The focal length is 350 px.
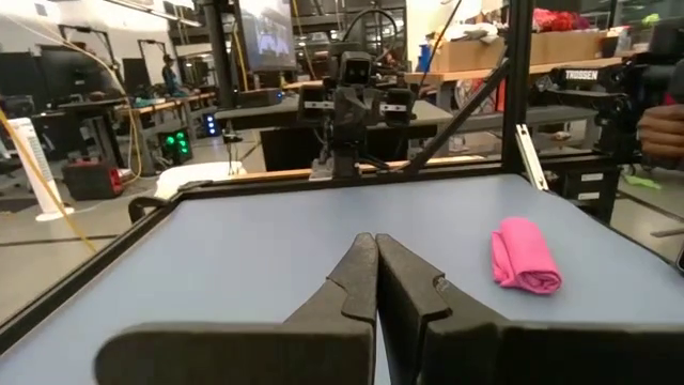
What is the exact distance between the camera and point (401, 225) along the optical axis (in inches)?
22.45

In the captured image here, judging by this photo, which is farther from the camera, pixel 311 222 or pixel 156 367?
pixel 311 222

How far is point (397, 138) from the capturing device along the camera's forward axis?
3.701 feet

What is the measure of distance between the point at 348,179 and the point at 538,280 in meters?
0.463

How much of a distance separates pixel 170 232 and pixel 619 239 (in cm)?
71.0

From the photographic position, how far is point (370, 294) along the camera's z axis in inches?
2.66

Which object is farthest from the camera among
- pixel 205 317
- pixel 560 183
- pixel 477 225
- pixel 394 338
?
pixel 560 183

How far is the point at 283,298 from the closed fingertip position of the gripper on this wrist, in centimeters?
33.0

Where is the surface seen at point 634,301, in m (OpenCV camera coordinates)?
(0.298, 0.107, 0.353)

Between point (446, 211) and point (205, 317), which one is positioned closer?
point (205, 317)

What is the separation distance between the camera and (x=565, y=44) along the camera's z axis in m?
2.037

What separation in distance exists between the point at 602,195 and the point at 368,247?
86.9 centimetres

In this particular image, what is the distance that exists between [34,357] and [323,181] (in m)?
0.539

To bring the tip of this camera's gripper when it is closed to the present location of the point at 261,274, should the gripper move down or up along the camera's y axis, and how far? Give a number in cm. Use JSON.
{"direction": "down", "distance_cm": 8.5}

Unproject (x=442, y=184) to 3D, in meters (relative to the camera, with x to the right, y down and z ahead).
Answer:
(0.208, -0.027, 0.734)

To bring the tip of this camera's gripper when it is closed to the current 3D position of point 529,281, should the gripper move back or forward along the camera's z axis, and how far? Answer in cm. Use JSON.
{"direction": "forward", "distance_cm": 26.6}

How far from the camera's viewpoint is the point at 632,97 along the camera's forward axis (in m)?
0.727

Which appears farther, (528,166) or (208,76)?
(208,76)

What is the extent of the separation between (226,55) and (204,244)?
33.69 inches

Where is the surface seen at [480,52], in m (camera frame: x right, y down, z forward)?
(0.755, -0.804, 1.919)

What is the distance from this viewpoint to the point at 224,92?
1229mm

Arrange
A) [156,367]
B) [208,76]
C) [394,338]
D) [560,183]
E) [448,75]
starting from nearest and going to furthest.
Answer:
[156,367] < [394,338] < [560,183] < [448,75] < [208,76]

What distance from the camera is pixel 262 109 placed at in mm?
1209

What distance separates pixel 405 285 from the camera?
73mm

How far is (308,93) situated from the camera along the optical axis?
567 millimetres

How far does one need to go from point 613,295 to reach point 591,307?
0.116 ft

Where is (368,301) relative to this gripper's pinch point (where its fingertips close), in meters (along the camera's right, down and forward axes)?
(-0.006, 0.000, -0.045)
